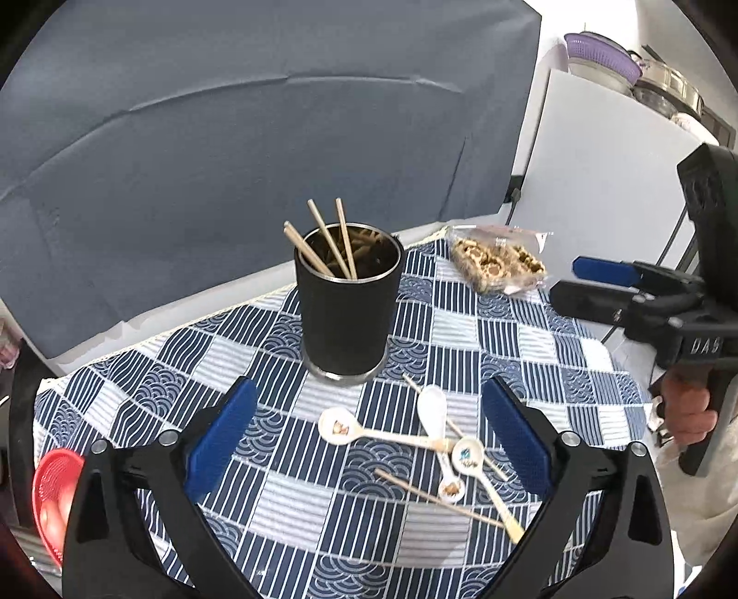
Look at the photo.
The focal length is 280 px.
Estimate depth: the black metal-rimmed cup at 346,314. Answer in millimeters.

256

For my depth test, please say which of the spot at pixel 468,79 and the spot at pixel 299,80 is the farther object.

spot at pixel 468,79

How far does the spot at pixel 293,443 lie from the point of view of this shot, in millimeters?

276

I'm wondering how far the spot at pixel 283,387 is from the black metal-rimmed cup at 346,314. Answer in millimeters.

142

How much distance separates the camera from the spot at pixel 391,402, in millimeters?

325

